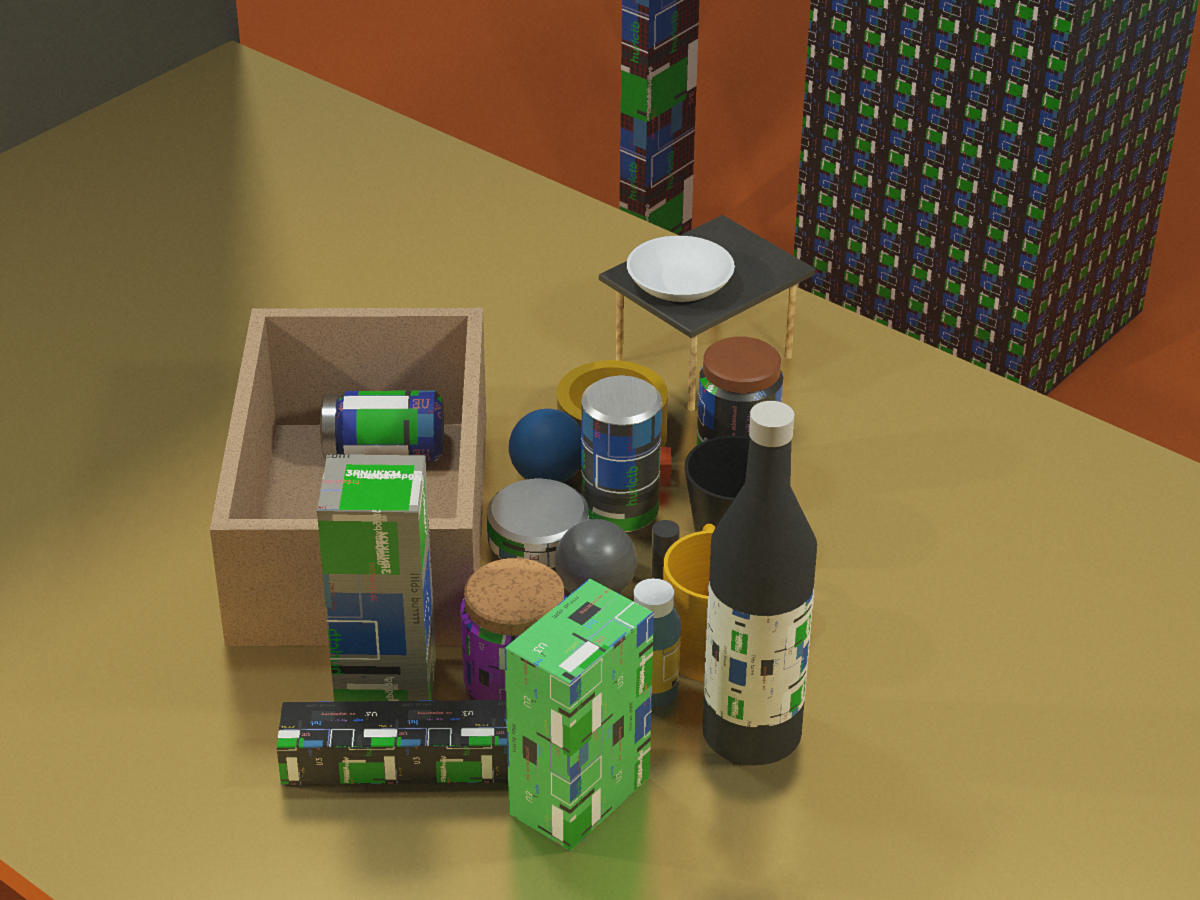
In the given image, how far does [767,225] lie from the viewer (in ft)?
12.325

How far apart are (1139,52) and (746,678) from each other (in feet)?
5.762

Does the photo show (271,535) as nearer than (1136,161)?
Yes

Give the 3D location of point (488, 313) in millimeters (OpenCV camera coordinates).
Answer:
(-107, -131, 2193)

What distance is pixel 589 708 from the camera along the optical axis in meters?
1.586

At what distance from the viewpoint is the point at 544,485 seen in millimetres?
1928

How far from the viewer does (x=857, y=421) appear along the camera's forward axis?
2.060 meters

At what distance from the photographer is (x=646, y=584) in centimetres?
173.0

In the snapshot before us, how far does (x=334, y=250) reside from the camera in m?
2.279

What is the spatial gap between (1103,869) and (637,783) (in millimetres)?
341

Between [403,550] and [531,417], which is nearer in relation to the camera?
[403,550]

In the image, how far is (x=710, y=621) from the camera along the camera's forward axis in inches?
65.63

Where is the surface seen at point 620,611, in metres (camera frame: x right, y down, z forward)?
(0.014, 0.113, 1.606)

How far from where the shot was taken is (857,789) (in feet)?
5.578

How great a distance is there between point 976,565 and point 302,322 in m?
0.611

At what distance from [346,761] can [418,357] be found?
44.4cm

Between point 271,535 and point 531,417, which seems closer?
point 271,535
